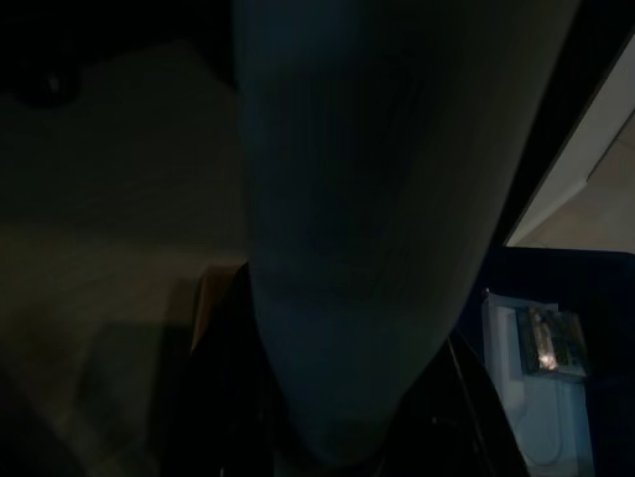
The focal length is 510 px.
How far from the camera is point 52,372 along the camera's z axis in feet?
2.62

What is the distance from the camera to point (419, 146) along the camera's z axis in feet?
0.17

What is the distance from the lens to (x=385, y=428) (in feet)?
0.23

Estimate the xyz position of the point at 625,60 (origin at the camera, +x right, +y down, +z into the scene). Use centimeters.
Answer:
(40.3, -23.4, 66.4)

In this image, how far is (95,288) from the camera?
871mm

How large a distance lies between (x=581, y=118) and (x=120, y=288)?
76.9 centimetres

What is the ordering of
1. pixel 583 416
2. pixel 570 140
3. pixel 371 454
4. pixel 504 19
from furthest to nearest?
1. pixel 570 140
2. pixel 583 416
3. pixel 371 454
4. pixel 504 19

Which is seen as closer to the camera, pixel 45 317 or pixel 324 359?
pixel 324 359

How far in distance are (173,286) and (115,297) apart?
100 mm

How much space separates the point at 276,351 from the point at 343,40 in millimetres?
37

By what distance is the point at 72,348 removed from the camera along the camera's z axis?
0.82 meters

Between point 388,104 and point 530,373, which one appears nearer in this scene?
point 388,104

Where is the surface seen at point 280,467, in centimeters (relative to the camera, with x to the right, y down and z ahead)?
(-0.6, 3.4, 7.7)

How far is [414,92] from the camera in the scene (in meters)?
0.05

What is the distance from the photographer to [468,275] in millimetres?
63

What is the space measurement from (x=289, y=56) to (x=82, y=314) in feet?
2.95

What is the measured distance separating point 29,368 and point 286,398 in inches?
34.78

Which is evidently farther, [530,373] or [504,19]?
[530,373]

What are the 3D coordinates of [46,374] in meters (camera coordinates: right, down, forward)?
(-0.433, 0.218, 0.797)

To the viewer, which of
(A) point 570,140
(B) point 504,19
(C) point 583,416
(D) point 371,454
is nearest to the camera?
(B) point 504,19

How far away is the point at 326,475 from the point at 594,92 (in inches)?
28.37

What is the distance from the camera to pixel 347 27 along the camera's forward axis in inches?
1.83

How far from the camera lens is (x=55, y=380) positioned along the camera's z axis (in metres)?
0.80
